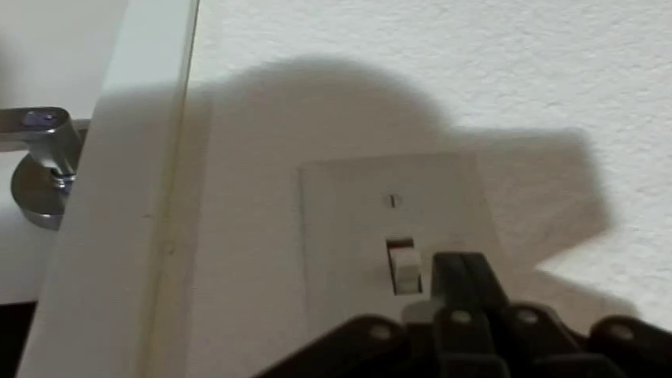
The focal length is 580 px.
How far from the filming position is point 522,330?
0.119 metres

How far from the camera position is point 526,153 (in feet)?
0.825

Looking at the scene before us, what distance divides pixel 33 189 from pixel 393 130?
0.287m

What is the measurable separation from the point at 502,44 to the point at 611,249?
5.26 inches

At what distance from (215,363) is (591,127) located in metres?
0.193

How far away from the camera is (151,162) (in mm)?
236

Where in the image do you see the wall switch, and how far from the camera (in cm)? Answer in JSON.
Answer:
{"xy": [406, 268], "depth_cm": 19.9}

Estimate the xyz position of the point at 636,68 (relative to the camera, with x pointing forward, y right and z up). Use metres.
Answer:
(0.290, 0.151, 0.060)

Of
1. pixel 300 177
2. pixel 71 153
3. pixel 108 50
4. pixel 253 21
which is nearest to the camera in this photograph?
pixel 300 177

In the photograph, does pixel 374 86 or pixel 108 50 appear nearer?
pixel 374 86

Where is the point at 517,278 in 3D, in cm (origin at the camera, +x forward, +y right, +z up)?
(20.8, 6.7, -3.3)

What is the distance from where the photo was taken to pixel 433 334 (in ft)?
0.392

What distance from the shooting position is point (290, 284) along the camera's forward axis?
0.671 ft

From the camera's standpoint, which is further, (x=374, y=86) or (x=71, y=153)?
(x=71, y=153)

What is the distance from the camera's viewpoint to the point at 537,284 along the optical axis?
207 mm

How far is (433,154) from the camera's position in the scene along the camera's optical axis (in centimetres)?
24.3

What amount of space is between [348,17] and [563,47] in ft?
0.376

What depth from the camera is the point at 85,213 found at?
21.8 centimetres
